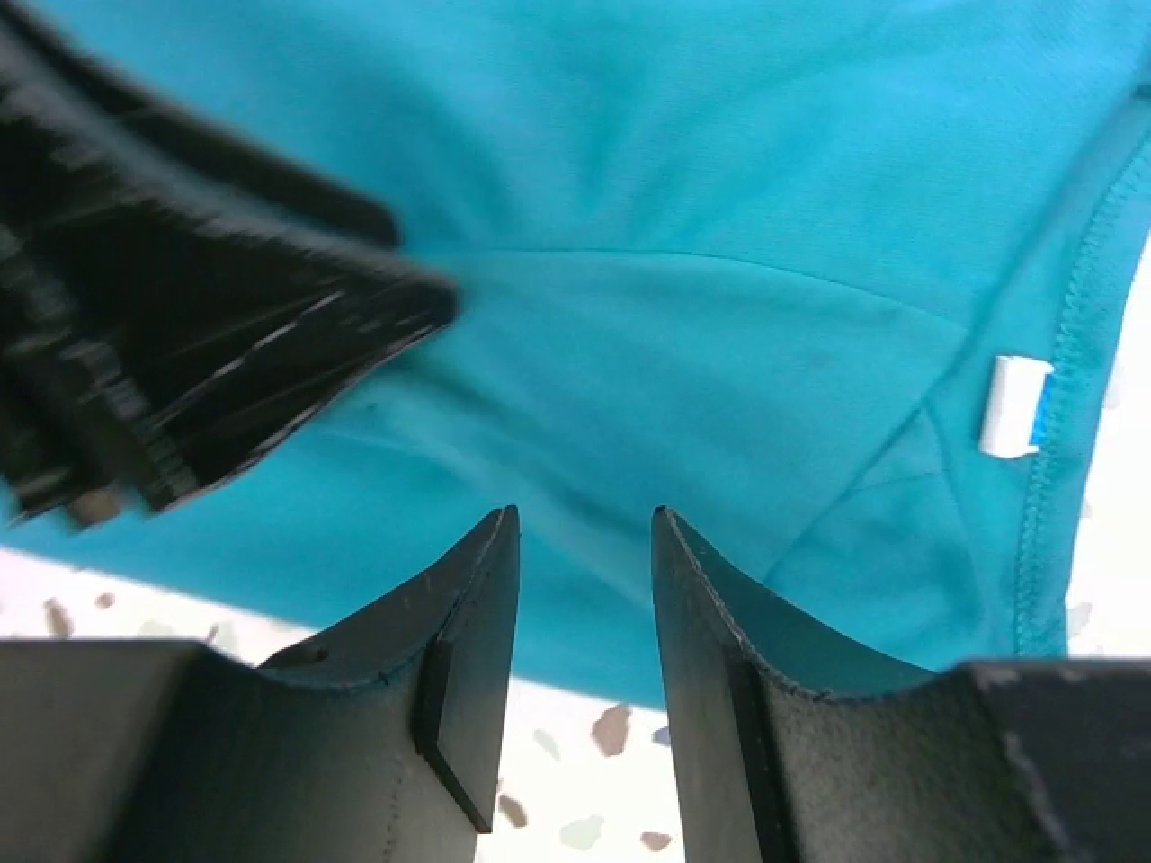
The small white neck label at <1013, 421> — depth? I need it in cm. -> ~18.5 cm
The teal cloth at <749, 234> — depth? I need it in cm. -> ~19.5 cm
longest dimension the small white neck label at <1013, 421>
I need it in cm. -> ~2.6 cm
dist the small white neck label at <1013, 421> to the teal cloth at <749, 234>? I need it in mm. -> ~86 mm
